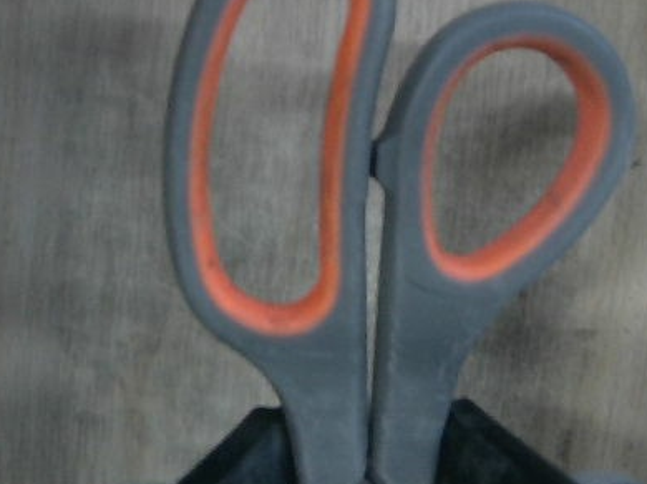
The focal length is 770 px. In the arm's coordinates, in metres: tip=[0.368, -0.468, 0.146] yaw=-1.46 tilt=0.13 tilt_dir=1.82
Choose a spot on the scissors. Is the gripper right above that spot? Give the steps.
Scissors: at (334, 401)
Spot straight below the gripper: (359, 430)
Gap right in the image ≈ -0.003 m
Gap up in the image ≈ 0.016 m
Image right, in the arm's axes = (cos(yaw), sin(yaw)) = (cos(-1.46), sin(-1.46)) = (0.111, -0.994)
Image up, in the arm's axes = (-sin(yaw), cos(yaw)) = (0.994, 0.111)
Move = gap right × image right + gap up × image up = -0.003 × (0.111, -0.994) + 0.016 × (0.994, 0.111) = (0.016, 0.005) m
Goal = tip + move = (0.368, -0.468) + (0.016, 0.005) = (0.384, -0.463) m
Distance to move = √(0.016² + 0.005²) = 0.017 m
Lined up (within 0.02 m)? 0.017 < 0.02, so yes
